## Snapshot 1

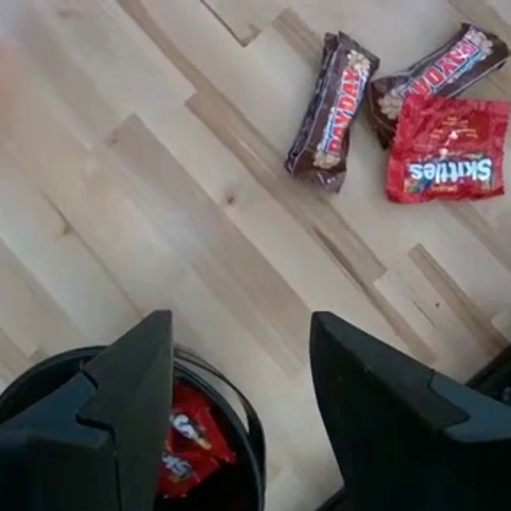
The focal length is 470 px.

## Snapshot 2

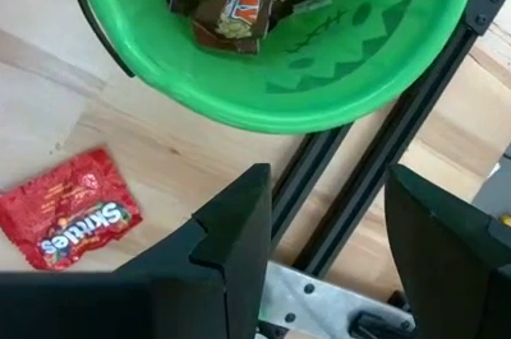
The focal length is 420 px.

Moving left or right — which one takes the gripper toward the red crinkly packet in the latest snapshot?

Left

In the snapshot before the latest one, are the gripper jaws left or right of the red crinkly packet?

Left

